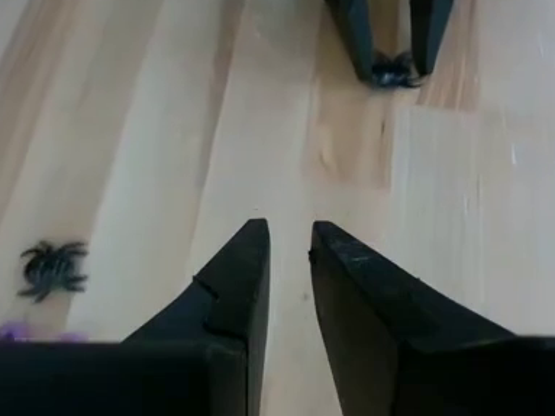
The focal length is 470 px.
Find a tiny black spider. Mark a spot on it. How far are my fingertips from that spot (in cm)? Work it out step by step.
Where the fingertips would meet: pixel (298, 248), depth ≈ 10.9 cm
Tiny black spider: pixel (49, 271), depth ≈ 20.6 cm
Ahead = object depth - fingertip depth = 20.6 - 10.9 = 9.7 cm
Right of the fingertips ≈ -9.9 cm
Down from the fingertips ≈ 2.7 cm
Distance = √(ahead² + right² + down²) = √(9.7² + (-9.9)² + 2.7²) = 14.1 cm
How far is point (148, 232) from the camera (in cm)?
21.5
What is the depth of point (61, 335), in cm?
19.7
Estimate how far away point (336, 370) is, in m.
0.09
